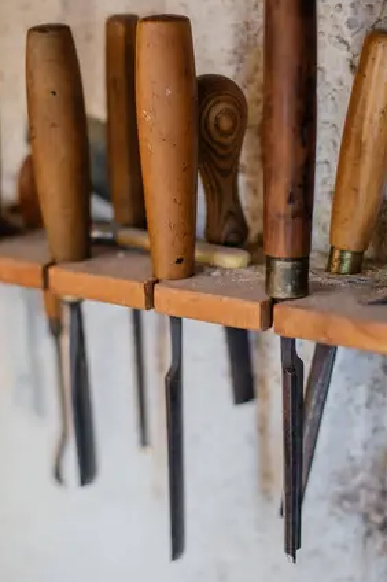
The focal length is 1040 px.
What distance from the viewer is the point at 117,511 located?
2.68ft

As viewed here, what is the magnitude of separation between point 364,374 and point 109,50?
0.26 m

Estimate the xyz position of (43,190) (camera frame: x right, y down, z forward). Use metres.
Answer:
(-0.09, -0.06, 0.63)

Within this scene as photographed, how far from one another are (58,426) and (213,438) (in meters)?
0.14

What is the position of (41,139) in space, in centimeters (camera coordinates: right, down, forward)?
(-9, -9, 61)

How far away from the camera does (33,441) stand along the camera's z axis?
840 mm

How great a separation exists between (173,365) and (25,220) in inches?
6.1

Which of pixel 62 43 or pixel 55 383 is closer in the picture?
pixel 62 43

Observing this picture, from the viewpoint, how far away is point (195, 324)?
0.74 m

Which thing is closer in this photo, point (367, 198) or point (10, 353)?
point (367, 198)

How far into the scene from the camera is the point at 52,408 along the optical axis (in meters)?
0.82

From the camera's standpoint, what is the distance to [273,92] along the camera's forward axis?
1.73 feet

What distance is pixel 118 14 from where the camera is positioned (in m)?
0.67

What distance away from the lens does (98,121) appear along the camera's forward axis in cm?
70

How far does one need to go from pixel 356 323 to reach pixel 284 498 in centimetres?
14

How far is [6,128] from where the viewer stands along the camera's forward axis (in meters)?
0.76

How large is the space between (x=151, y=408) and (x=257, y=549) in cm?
13

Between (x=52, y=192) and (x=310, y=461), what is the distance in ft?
0.75

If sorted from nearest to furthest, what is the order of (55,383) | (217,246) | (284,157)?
(284,157) → (217,246) → (55,383)

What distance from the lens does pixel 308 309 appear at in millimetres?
559

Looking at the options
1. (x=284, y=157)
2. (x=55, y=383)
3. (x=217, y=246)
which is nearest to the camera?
(x=284, y=157)

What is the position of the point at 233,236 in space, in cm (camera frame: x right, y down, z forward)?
(3, -3, 65)

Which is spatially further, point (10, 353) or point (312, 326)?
point (10, 353)
